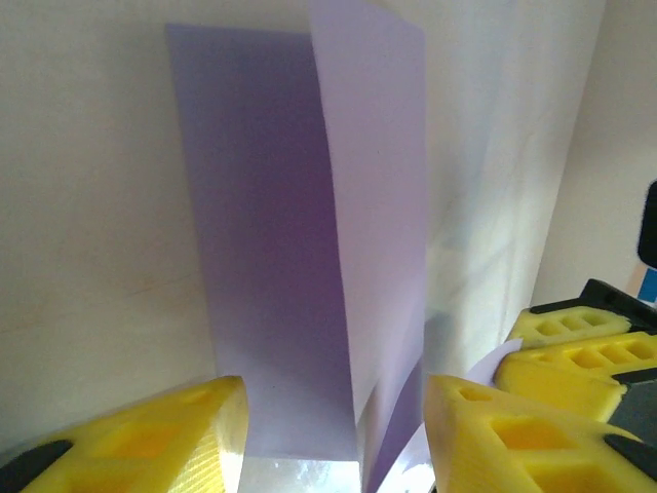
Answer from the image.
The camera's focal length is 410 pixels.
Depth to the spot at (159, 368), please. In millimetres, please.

86 mm

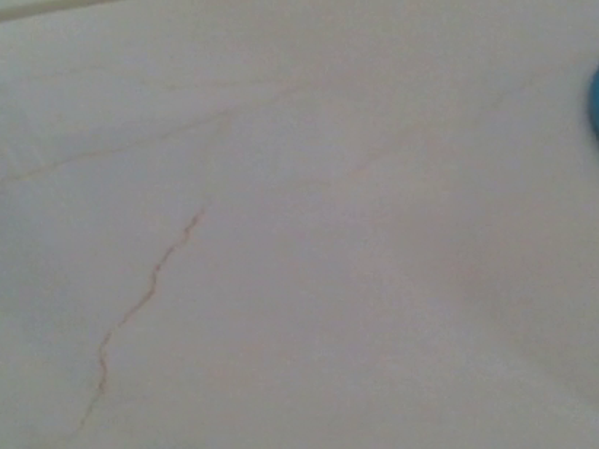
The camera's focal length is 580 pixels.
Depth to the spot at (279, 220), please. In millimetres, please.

225 mm

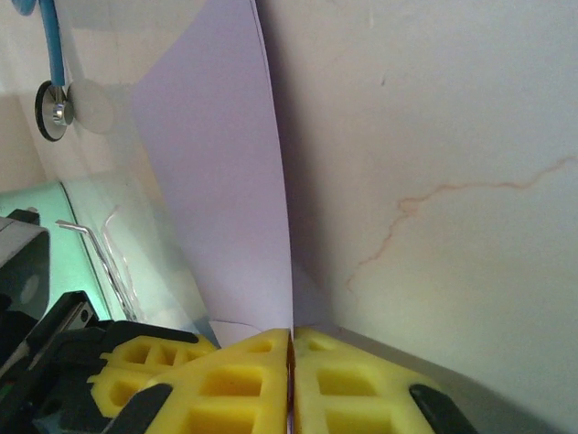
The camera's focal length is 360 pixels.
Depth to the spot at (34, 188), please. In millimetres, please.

455 mm

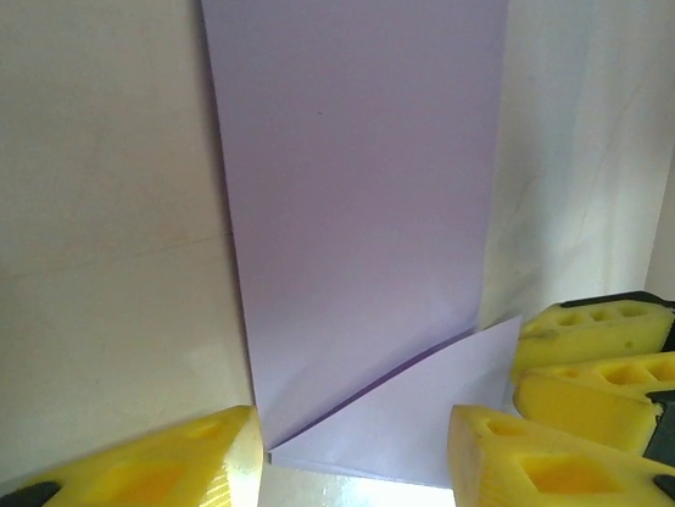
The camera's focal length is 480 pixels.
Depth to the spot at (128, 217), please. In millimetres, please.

77 mm

